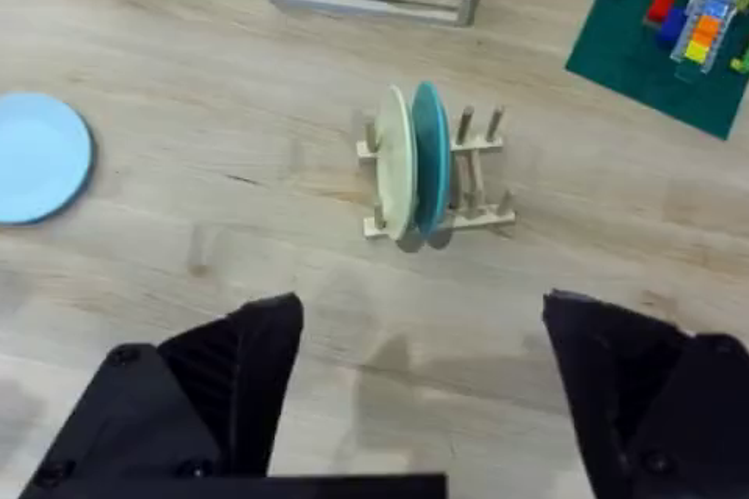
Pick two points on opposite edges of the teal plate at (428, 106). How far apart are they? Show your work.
Actual size ≈ 10.5 cm
Edge pixels: (429, 83), (434, 231)
Size in the image = √((434 - 429)² + (231 - 83)²) = 148 px
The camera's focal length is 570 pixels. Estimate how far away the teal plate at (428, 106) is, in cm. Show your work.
Distance from the camera = focal length · actual size / size in the image = 570 · 10.5 / 148 = 40.4 cm
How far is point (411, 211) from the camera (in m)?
0.389
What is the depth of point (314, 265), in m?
0.475
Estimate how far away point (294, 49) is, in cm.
51.5
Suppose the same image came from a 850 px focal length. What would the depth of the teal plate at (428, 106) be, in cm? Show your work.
Distance from the camera = focal length · actual size / size in the image = 850 · 10.5 / 148 = 60.3 cm
